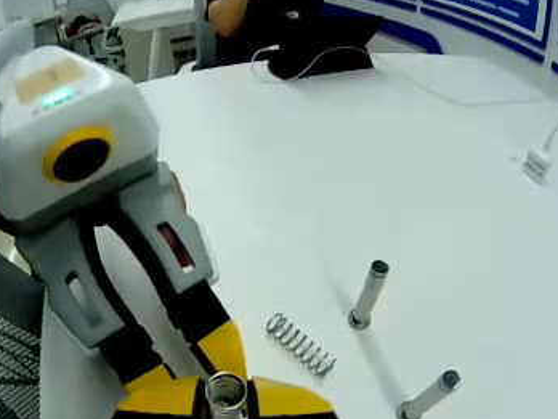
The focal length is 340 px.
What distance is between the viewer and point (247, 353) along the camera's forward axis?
20.4cm

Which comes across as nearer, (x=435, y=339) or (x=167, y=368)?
(x=167, y=368)

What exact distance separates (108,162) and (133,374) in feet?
0.301

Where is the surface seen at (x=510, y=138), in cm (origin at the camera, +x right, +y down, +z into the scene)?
(39.2, -11.8, 46.0)

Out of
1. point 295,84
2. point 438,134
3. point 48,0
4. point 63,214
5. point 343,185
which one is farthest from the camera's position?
point 48,0

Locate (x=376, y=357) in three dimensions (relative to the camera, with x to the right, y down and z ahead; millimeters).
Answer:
(67, 96, 204)

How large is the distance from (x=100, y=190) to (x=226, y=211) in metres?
0.177

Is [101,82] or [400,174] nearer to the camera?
[101,82]

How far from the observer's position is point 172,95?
0.536 meters

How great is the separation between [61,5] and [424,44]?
13.396 feet

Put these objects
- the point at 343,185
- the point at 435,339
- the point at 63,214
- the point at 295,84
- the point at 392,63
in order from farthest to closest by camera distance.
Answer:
the point at 392,63 → the point at 295,84 → the point at 343,185 → the point at 435,339 → the point at 63,214

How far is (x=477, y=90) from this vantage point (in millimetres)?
624

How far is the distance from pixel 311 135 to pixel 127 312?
0.336 meters

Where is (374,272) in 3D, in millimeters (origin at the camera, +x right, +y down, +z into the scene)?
(56, 35, 187)

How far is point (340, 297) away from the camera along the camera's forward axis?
0.240 metres

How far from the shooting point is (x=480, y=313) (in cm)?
22.7

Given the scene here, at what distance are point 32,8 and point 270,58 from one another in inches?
171.02

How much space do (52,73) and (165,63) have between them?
8.709 feet

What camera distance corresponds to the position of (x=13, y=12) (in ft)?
8.881

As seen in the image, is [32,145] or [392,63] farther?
[392,63]

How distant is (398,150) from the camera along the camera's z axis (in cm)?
40.3

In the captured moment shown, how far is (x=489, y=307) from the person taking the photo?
0.755ft

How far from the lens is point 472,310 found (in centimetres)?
22.9
